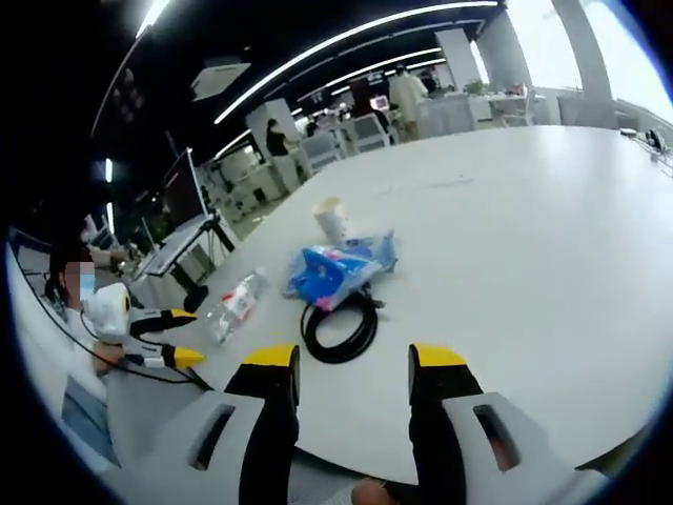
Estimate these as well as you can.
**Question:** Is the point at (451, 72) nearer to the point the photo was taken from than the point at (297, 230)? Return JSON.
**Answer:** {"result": false}

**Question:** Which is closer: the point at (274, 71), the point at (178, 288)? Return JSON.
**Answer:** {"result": "point at (178, 288)"}

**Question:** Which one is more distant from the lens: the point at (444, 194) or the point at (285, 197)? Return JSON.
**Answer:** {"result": "point at (285, 197)"}

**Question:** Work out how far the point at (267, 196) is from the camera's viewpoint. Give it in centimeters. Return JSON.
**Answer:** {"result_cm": 442}

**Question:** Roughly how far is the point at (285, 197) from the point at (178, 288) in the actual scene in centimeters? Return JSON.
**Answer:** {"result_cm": 295}

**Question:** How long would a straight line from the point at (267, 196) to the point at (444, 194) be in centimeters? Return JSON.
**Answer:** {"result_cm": 450}

